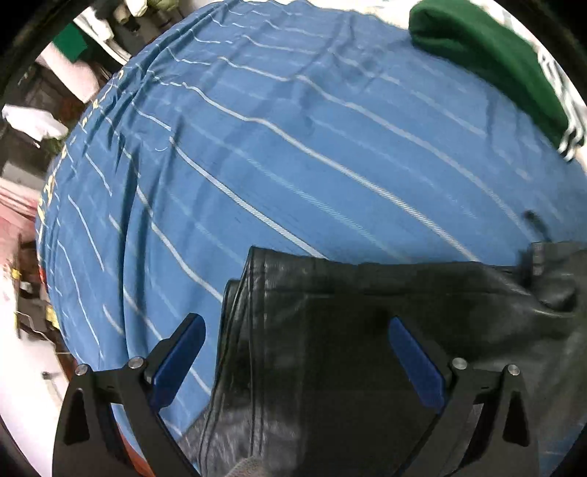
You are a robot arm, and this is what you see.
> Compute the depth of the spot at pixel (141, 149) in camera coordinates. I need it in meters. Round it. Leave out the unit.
0.19
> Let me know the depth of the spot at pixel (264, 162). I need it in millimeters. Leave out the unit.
161
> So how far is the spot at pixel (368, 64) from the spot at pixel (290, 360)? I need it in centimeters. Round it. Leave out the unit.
27
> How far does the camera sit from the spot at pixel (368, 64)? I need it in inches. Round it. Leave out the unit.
7
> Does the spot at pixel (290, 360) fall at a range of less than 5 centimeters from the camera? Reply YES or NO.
NO
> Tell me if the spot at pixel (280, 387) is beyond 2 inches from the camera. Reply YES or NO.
YES
